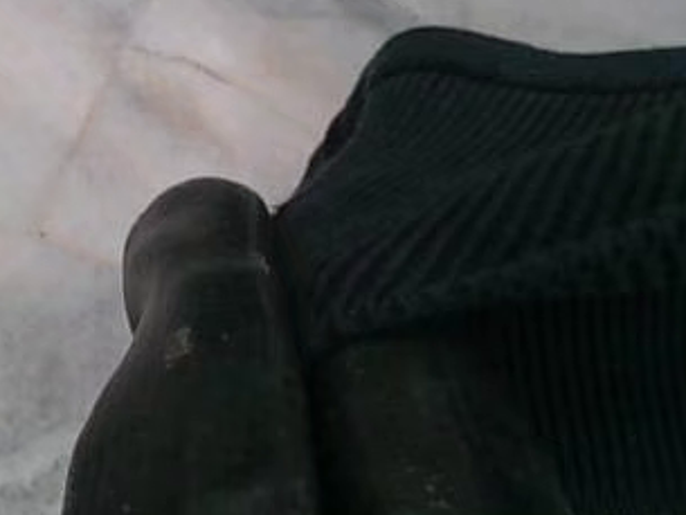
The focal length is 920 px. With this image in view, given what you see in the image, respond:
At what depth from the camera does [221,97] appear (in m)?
0.78

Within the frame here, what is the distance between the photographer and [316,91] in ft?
2.64

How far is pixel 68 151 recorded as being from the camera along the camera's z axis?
730 mm

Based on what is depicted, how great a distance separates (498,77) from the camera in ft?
0.31

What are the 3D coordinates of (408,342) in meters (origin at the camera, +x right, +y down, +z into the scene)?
(0.004, 0.006, 0.066)

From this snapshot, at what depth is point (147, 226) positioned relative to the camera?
0.09 m

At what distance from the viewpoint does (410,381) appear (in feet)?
0.21

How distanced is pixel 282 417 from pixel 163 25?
2.539ft

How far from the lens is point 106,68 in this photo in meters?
0.76

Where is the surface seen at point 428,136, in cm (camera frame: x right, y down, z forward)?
(0.8, -1.2, 8.8)

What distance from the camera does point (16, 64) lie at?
741mm

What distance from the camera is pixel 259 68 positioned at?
798 millimetres

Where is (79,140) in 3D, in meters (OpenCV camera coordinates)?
(-0.219, -0.097, 0.736)
